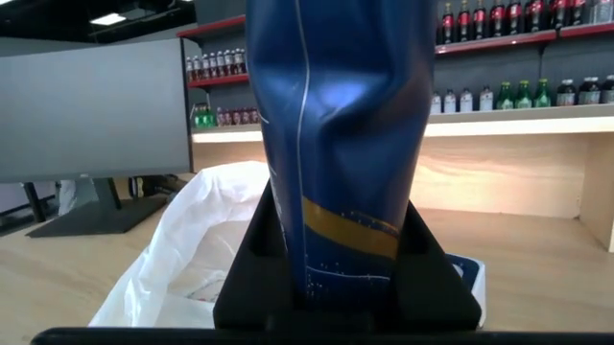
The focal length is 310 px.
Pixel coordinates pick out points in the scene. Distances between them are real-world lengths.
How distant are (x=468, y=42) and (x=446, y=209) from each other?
139.9 centimetres

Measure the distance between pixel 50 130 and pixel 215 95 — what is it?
67.94 inches

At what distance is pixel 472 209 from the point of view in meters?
0.560

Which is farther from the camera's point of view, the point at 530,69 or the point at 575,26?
the point at 530,69

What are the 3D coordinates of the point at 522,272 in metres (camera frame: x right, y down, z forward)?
(0.273, 0.123, 0.391)

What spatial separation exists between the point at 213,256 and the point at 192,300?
10.2 cm

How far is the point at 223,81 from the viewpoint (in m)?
2.191

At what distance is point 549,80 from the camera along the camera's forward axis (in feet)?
5.323

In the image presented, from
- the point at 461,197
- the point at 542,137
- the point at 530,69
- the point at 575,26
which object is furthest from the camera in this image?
the point at 530,69

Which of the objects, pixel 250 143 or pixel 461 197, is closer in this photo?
pixel 461 197

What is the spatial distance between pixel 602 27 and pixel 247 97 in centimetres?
194.5

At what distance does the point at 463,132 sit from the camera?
457mm

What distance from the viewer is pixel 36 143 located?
2.312ft

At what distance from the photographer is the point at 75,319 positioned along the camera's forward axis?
1.306 feet

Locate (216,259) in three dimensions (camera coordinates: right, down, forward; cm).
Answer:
(-13.6, 13.1, 48.4)

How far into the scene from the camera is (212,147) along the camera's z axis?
73.7 cm

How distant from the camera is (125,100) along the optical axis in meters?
0.670
